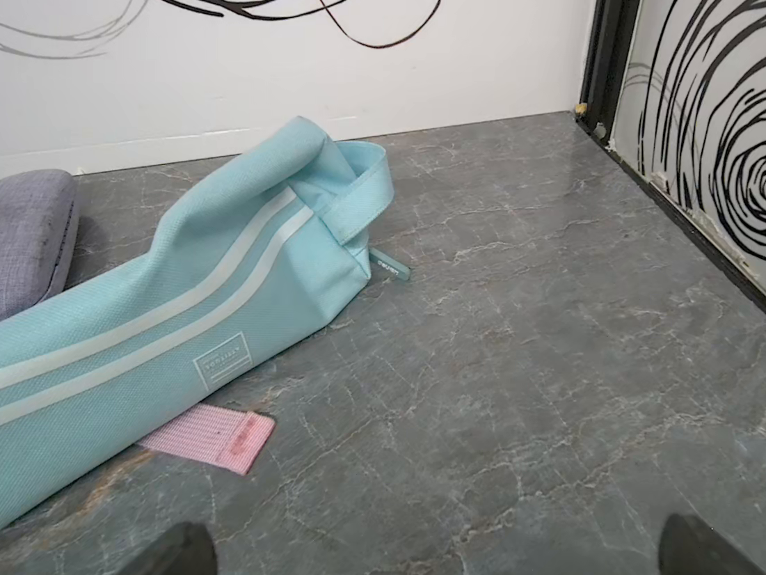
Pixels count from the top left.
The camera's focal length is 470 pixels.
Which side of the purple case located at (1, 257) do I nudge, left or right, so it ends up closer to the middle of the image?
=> Left
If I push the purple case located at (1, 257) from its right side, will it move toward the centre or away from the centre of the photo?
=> Away from the centre
